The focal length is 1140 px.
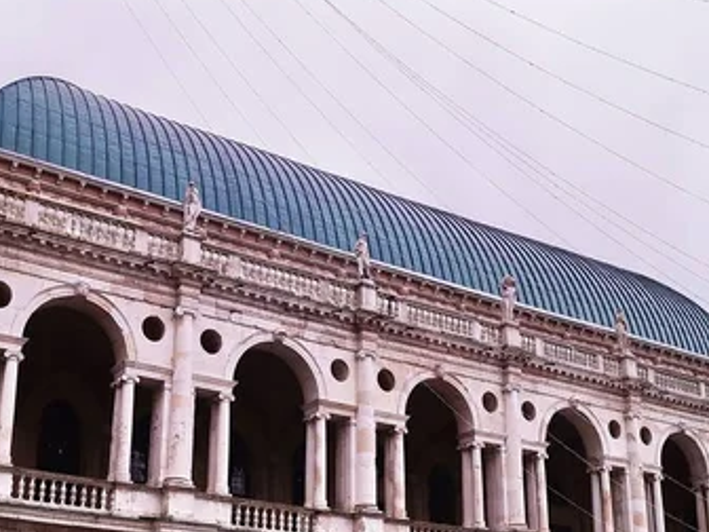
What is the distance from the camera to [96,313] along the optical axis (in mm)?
29758

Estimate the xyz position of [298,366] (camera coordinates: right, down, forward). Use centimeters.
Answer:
(-164, 294, 3351)

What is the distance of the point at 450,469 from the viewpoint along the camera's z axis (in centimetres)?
4161

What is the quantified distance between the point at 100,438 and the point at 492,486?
1261 cm

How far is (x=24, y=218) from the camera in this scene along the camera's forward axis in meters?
28.9

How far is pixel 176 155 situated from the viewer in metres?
39.2

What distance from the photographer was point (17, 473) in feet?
88.7

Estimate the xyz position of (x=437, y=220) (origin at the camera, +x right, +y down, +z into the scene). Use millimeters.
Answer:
(3512, -1915, 48056)

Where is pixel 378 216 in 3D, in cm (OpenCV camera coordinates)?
(95, -195, 4472)

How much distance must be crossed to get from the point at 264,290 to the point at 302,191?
420 inches

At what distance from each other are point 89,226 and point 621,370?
2092cm

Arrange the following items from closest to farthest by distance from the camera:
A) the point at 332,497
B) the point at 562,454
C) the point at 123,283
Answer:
the point at 123,283
the point at 332,497
the point at 562,454

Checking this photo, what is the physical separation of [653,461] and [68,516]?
22.8 meters

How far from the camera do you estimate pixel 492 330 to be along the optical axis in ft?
125

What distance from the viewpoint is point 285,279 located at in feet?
110

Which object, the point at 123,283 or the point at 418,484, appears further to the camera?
the point at 418,484

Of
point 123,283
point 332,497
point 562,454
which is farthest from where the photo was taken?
point 562,454

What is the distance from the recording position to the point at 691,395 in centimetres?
4358

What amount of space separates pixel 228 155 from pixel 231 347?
38.1ft

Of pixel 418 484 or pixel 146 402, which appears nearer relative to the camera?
pixel 146 402

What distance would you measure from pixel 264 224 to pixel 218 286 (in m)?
8.48

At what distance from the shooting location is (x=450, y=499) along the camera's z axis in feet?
136
